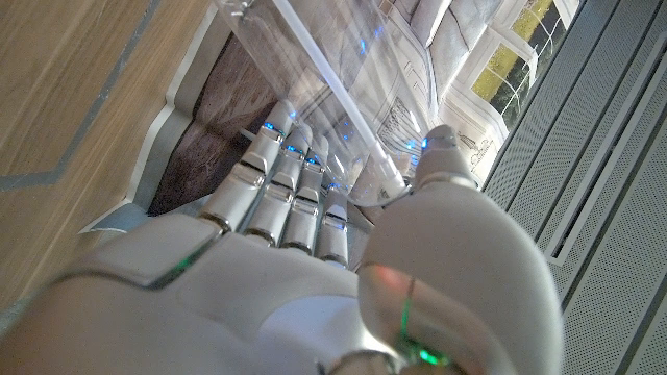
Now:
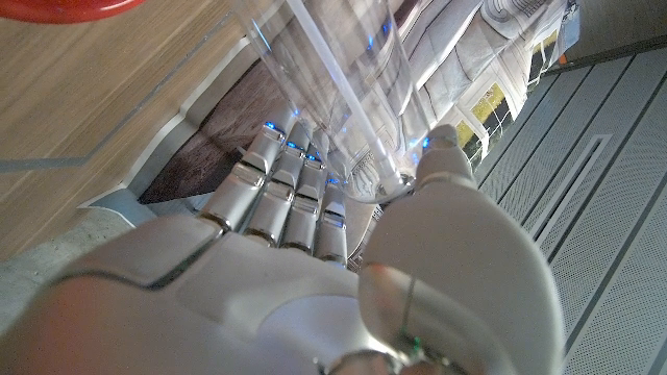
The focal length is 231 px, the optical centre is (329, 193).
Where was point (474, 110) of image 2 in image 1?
[515, 28]
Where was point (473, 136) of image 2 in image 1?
[517, 61]
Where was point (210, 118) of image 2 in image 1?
[201, 101]
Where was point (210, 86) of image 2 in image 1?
[193, 62]
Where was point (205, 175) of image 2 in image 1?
[211, 171]
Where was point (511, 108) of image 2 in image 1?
[562, 14]
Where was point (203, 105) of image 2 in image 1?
[191, 87]
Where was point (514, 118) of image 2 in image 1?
[566, 26]
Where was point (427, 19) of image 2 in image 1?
out of view
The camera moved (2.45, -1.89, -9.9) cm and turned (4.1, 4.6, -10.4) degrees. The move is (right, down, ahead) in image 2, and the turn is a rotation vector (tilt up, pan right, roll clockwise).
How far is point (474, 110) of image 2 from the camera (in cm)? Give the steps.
Same point in image 1: (515, 28)
Lens distortion: small, but non-square pixels can throw off triangulation
Estimated depth ≈ 86.3 cm
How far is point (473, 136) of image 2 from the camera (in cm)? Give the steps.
Same point in image 1: (517, 61)
Lens distortion: small, but non-square pixels can throw off triangulation
Estimated depth ≈ 86.4 cm
